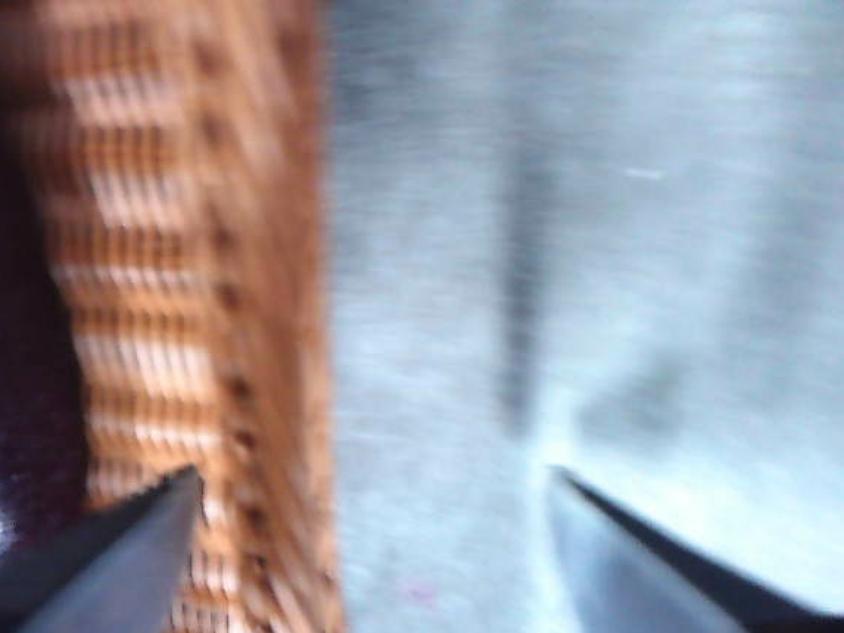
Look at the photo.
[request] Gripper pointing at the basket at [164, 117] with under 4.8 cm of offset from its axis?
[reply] no
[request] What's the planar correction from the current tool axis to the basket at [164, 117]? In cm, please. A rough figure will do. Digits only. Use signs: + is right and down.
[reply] (-4, -7)
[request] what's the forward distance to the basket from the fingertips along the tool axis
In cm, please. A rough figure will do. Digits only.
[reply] 2
